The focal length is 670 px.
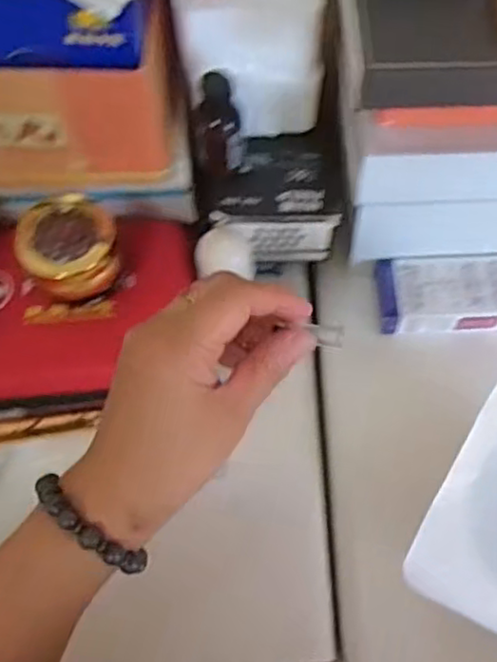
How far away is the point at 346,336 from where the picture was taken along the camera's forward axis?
0.523 m

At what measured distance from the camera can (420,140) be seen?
0.416m

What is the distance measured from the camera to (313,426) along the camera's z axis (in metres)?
0.500

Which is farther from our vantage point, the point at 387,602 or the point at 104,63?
the point at 387,602

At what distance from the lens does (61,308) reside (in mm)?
481

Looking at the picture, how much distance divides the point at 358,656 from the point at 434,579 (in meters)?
0.100

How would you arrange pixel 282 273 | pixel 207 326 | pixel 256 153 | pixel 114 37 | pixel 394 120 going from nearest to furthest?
pixel 207 326 < pixel 114 37 < pixel 394 120 < pixel 256 153 < pixel 282 273

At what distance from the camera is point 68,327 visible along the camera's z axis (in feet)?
1.611

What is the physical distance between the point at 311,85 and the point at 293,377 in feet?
0.689

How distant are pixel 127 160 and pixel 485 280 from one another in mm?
272

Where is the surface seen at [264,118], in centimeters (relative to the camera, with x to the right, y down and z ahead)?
(1.2, -14.3, 45.1)

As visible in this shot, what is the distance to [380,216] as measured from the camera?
19.21 inches

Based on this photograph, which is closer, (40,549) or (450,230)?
(40,549)

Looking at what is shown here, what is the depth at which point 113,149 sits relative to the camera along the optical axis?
439mm

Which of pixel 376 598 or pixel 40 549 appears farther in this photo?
pixel 376 598

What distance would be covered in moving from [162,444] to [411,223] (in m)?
0.278

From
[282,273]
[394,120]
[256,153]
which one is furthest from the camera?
[282,273]

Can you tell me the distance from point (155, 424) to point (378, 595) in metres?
0.234

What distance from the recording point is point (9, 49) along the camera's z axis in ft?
1.229

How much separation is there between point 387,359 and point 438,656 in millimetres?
207

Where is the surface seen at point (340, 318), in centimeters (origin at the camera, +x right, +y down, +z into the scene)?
(7.5, -1.0, 53.2)

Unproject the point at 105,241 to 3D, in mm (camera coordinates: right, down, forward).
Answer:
(-89, -57, 442)

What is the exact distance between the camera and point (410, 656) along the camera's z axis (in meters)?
0.430
